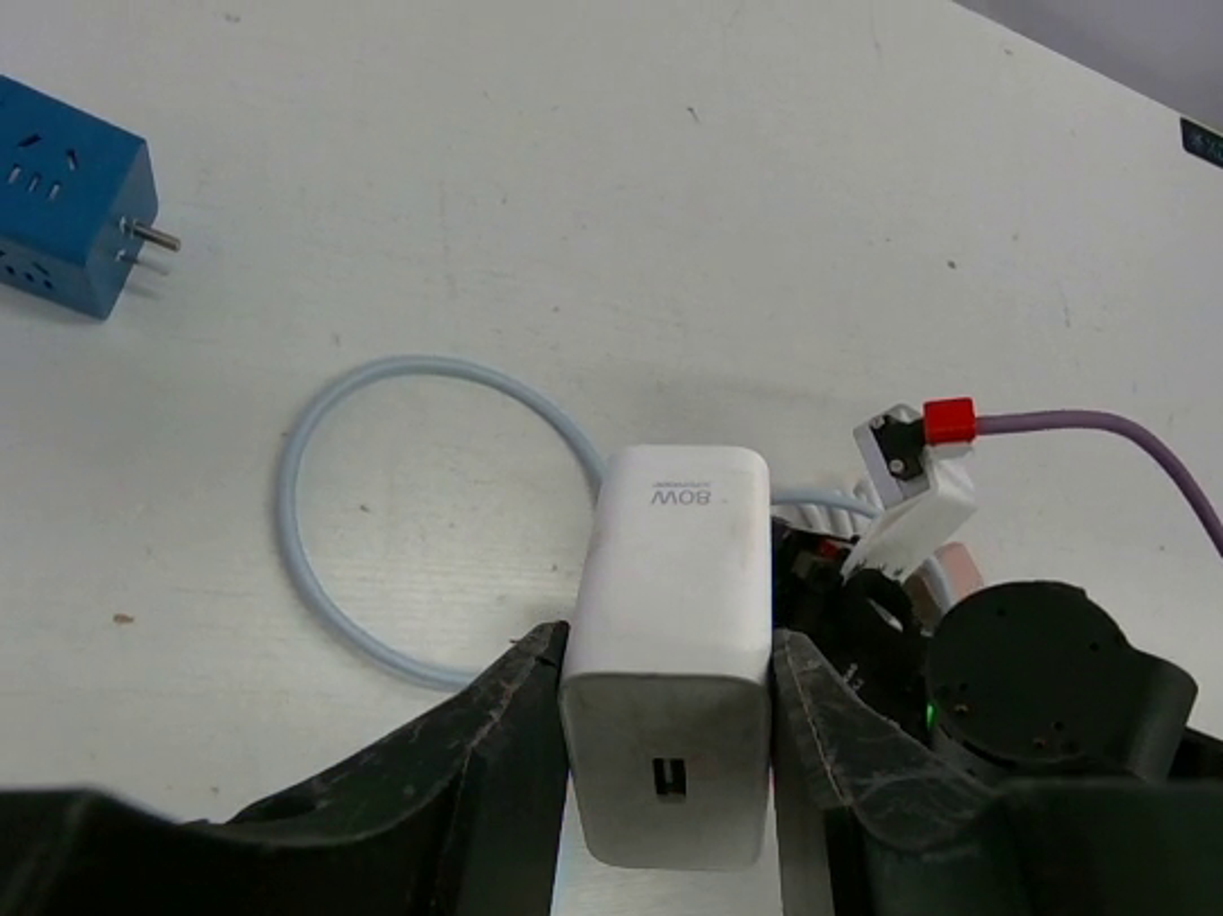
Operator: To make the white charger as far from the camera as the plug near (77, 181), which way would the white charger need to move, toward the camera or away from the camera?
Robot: away from the camera
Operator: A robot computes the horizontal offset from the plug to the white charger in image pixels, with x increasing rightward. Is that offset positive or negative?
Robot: positive
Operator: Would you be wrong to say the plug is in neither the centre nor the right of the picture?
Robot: no
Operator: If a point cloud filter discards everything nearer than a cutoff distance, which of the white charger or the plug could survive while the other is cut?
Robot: the plug
